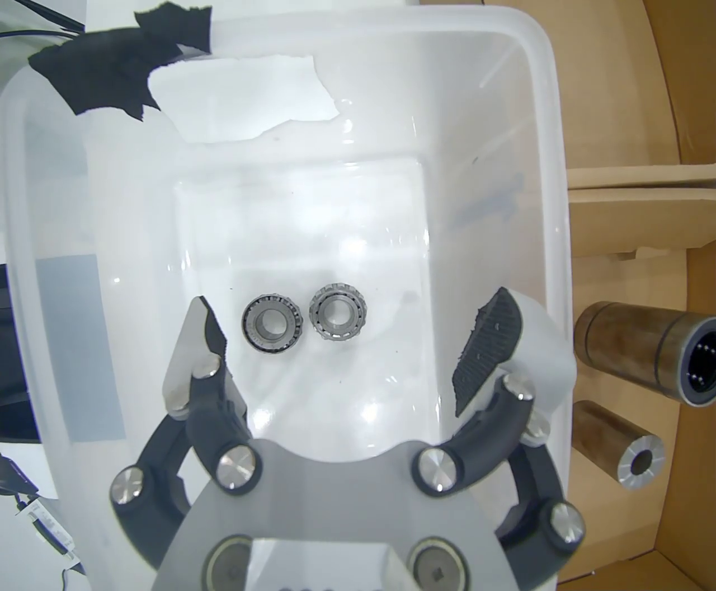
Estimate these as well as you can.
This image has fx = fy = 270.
Operator: Find the brighter bearing. Give the pixel, then the depth in millimeters. Not visible? Then just say 'N/A'.
Robot: (338, 312), 177 millimeters
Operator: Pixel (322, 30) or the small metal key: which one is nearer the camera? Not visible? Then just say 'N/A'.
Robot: N/A
